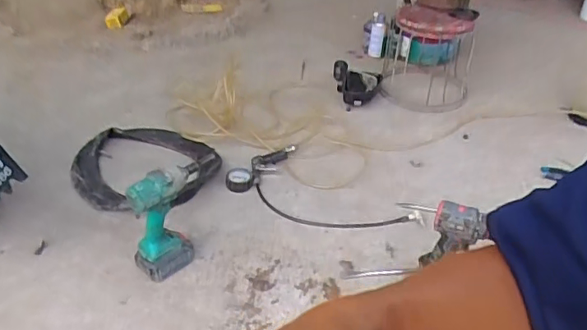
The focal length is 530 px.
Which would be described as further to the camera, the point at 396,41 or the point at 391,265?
the point at 396,41

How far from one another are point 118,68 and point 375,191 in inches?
37.44

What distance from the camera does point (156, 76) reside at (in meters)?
1.589

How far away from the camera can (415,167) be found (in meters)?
1.468

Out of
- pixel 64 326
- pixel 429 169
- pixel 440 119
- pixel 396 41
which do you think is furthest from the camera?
pixel 396 41

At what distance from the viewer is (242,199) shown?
1311 mm

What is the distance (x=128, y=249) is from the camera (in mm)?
1123

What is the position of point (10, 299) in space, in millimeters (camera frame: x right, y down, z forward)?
(-564, 268, 1052)

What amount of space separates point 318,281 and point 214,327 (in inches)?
9.40

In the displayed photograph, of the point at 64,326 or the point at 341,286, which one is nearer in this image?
the point at 64,326

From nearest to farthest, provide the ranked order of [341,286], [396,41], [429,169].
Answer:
[341,286]
[429,169]
[396,41]

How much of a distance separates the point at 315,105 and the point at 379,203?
1.360 ft

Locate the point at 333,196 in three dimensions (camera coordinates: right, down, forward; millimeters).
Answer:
(102, 81, 1347)

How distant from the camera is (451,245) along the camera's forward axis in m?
1.016

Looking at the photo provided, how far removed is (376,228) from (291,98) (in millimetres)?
520

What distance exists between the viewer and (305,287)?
3.699 ft

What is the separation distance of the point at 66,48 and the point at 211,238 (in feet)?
2.841

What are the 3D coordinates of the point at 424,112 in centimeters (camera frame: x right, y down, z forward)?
(41.3, -16.7, 166.4)

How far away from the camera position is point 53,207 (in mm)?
1194

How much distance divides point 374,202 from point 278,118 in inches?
18.03

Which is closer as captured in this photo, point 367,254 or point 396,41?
point 367,254

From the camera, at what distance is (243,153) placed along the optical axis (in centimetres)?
148.2

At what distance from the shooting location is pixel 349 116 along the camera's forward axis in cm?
159.3
